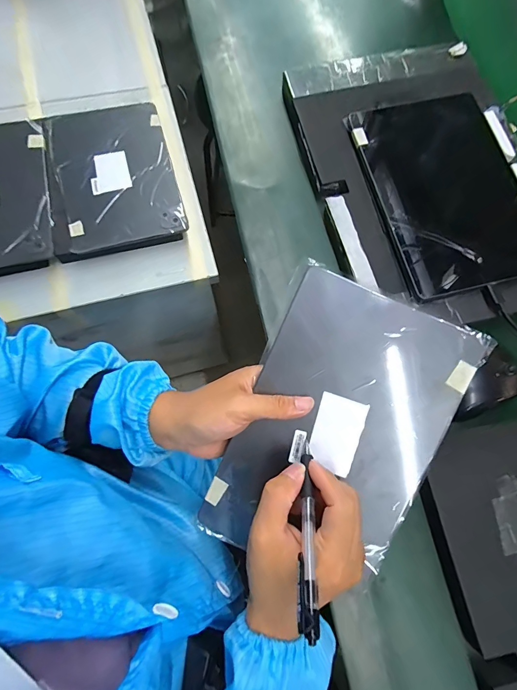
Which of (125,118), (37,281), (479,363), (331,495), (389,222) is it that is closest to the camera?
(331,495)

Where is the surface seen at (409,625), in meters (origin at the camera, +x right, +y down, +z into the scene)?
(0.139, 0.259, 0.301)

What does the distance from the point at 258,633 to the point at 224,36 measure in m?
0.721

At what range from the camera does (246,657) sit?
240 millimetres

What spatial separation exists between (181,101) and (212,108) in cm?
100.4

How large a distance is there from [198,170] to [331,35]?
961 mm

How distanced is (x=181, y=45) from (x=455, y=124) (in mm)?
994

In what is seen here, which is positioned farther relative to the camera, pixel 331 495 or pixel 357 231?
pixel 357 231

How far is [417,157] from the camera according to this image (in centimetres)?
40.9

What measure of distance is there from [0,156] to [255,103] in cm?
39.2

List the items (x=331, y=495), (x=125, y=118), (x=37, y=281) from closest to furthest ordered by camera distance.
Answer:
(x=331, y=495) < (x=37, y=281) < (x=125, y=118)

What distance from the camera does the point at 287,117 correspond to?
45.5 centimetres

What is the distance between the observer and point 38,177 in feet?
1.753

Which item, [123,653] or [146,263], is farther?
[146,263]

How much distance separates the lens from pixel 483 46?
758mm

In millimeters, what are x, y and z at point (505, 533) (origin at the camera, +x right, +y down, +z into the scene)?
(228, 174, 300)

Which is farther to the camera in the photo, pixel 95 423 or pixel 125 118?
pixel 125 118

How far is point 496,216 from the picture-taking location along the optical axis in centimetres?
37.8

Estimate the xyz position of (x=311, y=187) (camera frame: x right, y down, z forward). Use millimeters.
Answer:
(66, -194, 428)

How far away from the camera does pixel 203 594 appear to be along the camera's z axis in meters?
0.305

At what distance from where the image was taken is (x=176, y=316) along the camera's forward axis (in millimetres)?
675

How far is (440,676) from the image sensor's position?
286 millimetres

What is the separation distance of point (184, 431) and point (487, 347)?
26.6 cm
